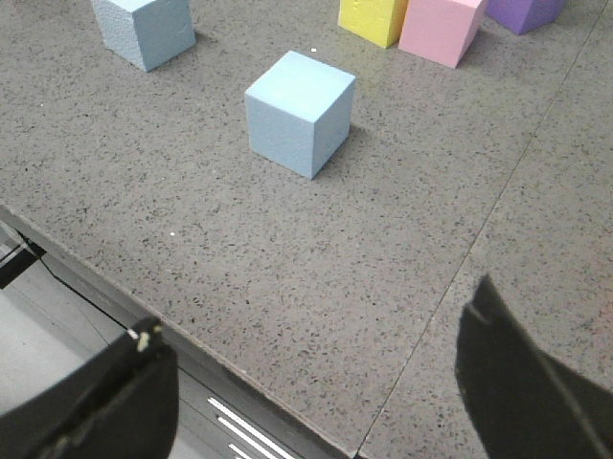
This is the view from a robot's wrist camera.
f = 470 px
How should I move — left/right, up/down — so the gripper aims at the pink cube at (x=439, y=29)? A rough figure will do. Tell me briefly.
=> Move the gripper 0.12 meters right and 0.08 meters up.
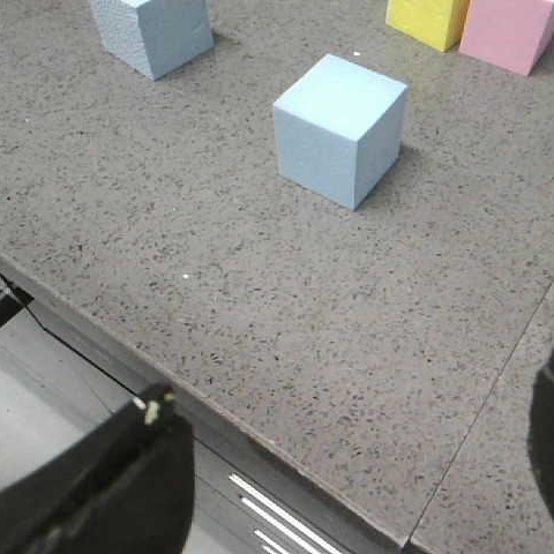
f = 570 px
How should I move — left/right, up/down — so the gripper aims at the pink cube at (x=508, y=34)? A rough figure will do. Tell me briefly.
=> Move the gripper 0.12 meters right and 0.08 meters up.
